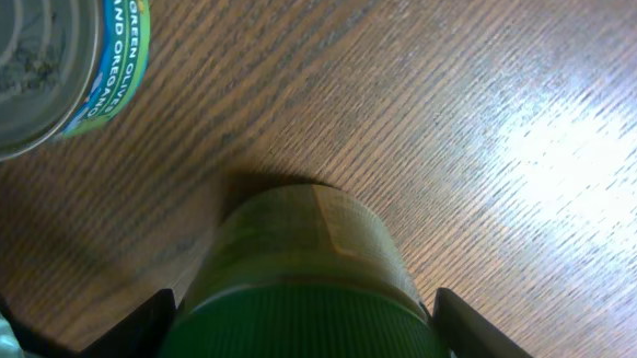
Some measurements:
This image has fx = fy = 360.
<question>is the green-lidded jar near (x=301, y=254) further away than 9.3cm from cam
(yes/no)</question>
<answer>no</answer>
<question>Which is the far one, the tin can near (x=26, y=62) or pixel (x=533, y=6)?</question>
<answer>pixel (x=533, y=6)</answer>
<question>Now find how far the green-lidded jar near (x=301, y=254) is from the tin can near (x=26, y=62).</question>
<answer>7.8cm</answer>
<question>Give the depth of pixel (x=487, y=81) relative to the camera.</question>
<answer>11.7cm</answer>
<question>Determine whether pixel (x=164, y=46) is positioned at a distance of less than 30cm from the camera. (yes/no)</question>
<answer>yes</answer>
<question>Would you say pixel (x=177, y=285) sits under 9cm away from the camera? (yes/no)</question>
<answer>no</answer>
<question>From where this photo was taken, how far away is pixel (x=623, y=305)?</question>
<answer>14.8cm</answer>
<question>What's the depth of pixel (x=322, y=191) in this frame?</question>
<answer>11.9cm</answer>
